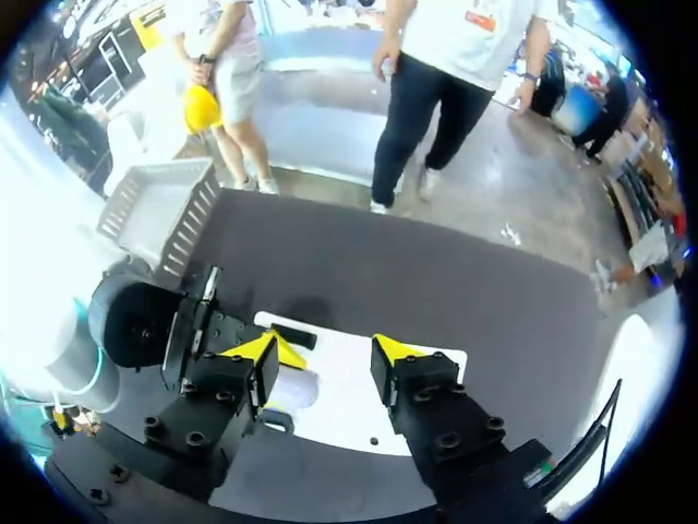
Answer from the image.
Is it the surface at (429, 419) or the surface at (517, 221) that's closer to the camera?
the surface at (429, 419)
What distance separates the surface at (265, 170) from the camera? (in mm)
about 1168 millimetres
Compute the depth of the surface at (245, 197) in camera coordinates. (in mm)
about 384 millimetres
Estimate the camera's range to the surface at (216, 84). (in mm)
about 646 millimetres
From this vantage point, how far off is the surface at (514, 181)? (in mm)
about 1174 millimetres
